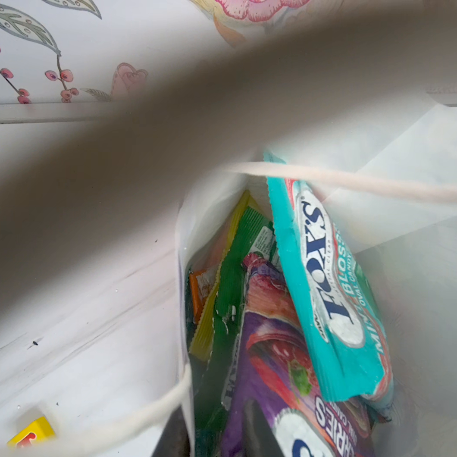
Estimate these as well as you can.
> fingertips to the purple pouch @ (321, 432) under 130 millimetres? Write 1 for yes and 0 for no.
1
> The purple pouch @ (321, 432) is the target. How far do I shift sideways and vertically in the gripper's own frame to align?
right by 46 millimetres, down by 34 millimetres
